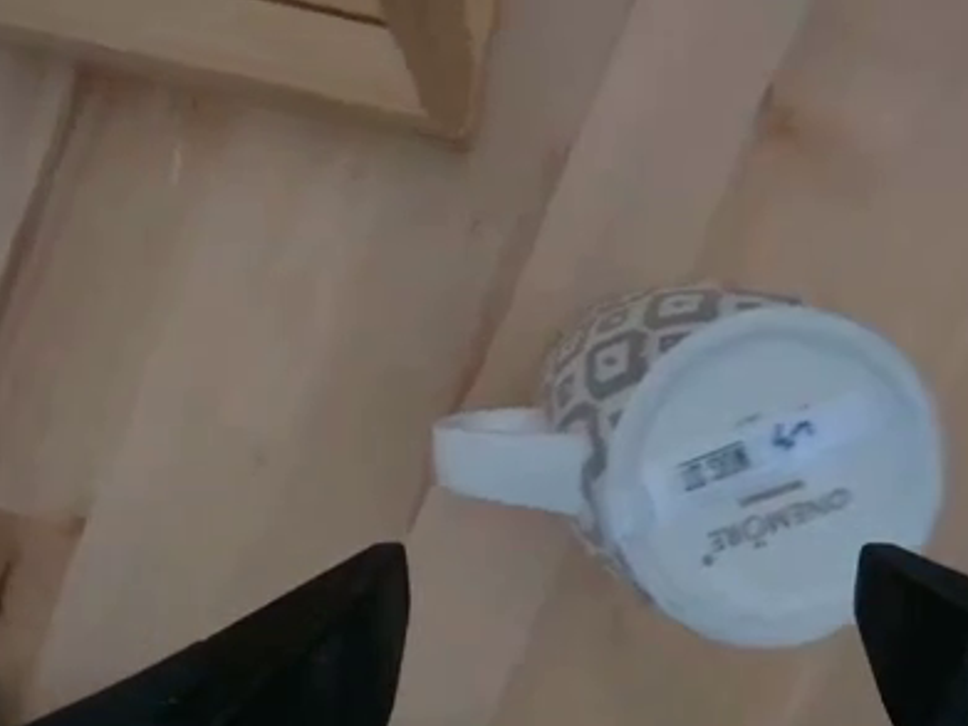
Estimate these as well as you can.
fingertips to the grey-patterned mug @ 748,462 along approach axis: 4 centimeters
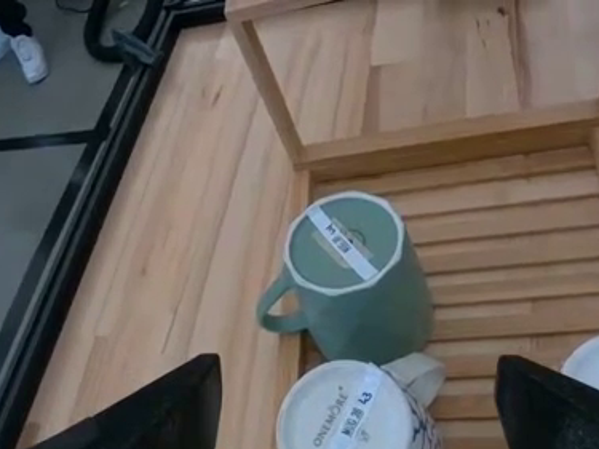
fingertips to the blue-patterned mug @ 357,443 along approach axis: 11 centimeters
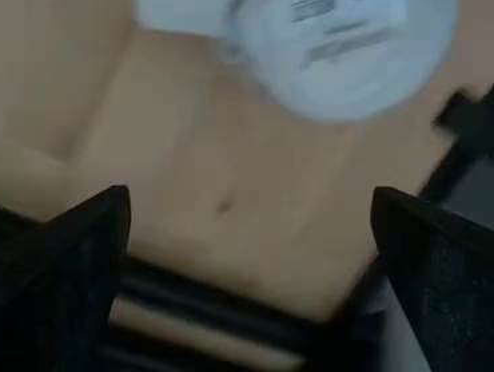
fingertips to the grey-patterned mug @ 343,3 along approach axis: 4 centimeters
